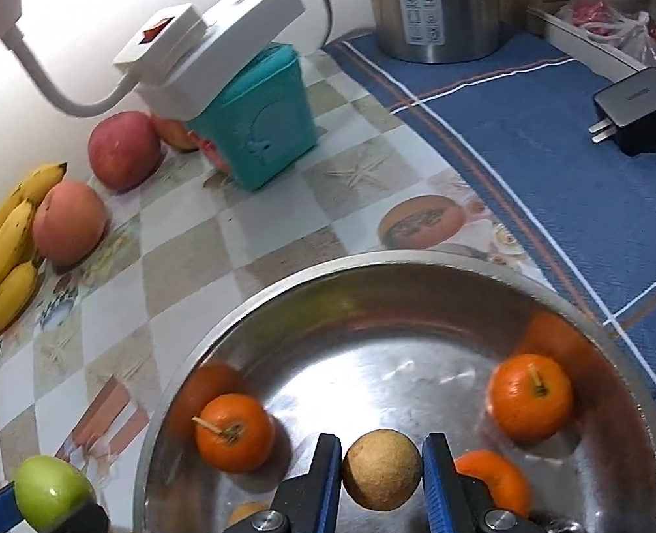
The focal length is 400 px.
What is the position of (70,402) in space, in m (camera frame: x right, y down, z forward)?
(-0.189, 0.085, 0.232)

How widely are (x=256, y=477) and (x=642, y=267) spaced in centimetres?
24.0

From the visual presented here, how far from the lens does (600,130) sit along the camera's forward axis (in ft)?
0.774

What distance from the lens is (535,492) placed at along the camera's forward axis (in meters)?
0.134

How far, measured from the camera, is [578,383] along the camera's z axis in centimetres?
14.1

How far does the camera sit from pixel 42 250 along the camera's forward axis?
28.7 centimetres

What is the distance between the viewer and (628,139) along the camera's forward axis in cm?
21.7

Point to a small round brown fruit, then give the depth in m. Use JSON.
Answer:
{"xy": [381, 470], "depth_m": 0.101}

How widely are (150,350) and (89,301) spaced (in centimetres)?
9.5

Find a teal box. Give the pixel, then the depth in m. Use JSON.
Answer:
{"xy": [262, 117], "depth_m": 0.250}

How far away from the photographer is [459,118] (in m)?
0.281

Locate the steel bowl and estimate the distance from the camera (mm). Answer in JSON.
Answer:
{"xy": [399, 280], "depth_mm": 181}

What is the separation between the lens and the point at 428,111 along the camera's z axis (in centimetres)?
29.4

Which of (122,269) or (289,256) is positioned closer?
(289,256)

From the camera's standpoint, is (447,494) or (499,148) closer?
(447,494)

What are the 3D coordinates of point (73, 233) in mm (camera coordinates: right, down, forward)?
(-214, -38, 287)

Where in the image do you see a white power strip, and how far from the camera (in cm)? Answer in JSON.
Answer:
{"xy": [210, 42], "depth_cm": 19.6}

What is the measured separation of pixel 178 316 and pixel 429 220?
0.164 m

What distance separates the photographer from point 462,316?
0.582ft

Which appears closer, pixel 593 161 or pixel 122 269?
pixel 593 161

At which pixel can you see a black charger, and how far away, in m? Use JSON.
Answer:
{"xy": [637, 107], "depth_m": 0.202}

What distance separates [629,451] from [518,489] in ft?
0.175
